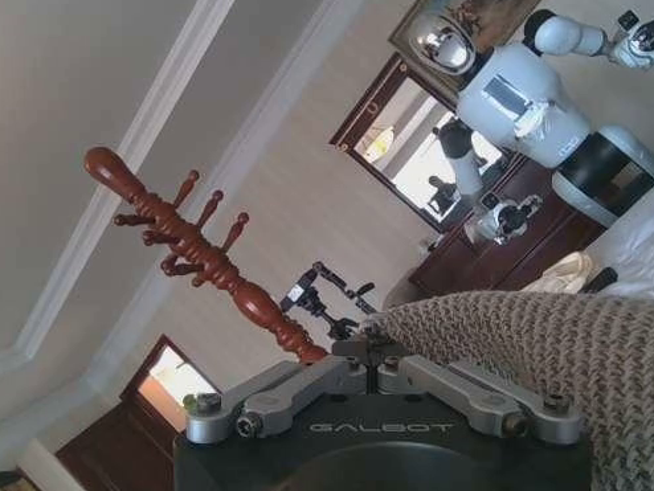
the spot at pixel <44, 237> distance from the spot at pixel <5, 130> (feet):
3.2
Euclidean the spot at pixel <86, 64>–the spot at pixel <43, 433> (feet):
11.5
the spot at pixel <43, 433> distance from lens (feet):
14.8
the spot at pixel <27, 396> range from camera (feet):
14.2
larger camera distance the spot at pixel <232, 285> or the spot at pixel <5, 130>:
spot at pixel <5, 130>
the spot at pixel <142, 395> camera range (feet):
16.4
